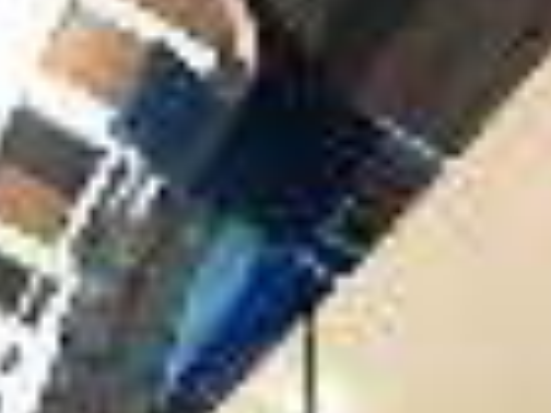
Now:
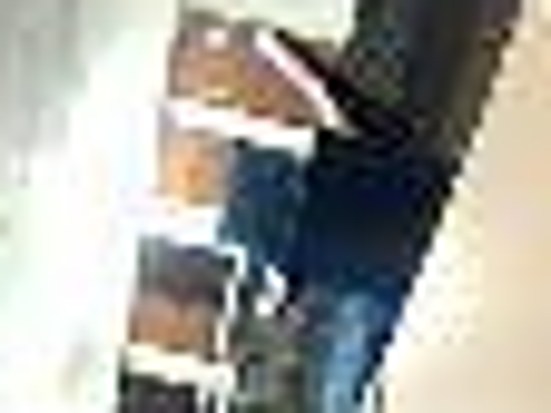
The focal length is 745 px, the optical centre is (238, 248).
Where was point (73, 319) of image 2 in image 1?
out of view
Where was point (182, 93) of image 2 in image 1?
out of view
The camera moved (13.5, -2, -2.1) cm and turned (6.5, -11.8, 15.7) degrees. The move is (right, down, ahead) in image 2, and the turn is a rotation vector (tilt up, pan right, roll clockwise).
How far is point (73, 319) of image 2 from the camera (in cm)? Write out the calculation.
Same point in image 1: out of view, so can't triangulate
Depth by eye ≈ 635.2 cm
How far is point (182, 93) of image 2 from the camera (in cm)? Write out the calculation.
Same point in image 1: out of view, so can't triangulate
Depth by eye ≈ 583.1 cm
